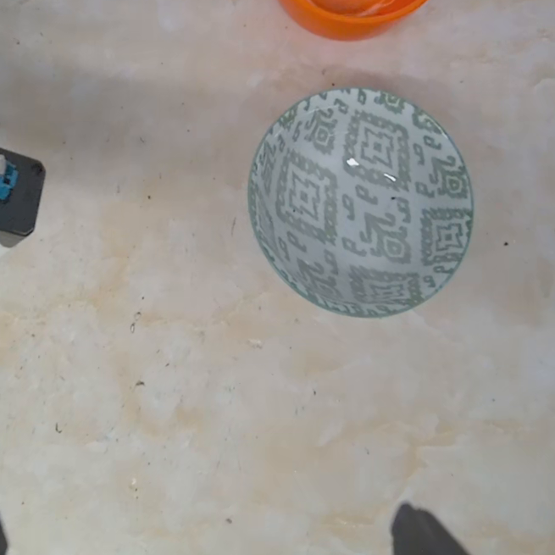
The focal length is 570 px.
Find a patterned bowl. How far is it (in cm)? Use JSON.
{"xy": [360, 180], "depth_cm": 32.9}
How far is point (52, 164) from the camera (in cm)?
35.3
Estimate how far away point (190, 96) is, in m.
0.362
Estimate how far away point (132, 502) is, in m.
0.308
